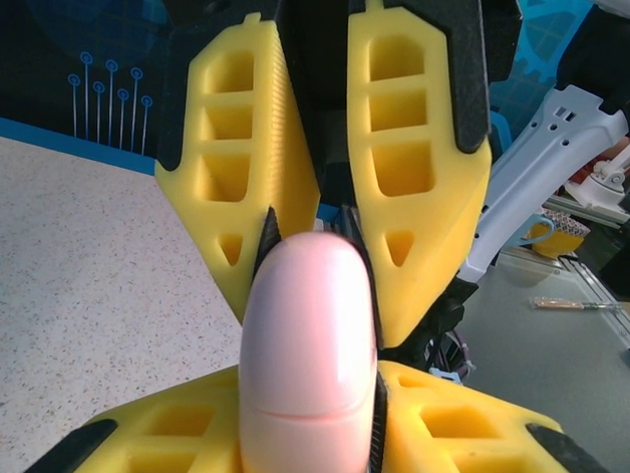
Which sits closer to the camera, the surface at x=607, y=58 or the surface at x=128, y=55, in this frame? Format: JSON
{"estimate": "surface at x=607, y=58"}

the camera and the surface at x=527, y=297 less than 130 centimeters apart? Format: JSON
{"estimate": true}

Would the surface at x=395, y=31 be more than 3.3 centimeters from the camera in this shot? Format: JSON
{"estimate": true}

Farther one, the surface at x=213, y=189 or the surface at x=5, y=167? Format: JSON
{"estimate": "surface at x=5, y=167"}

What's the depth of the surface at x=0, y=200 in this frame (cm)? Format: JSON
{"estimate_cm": 48.0}

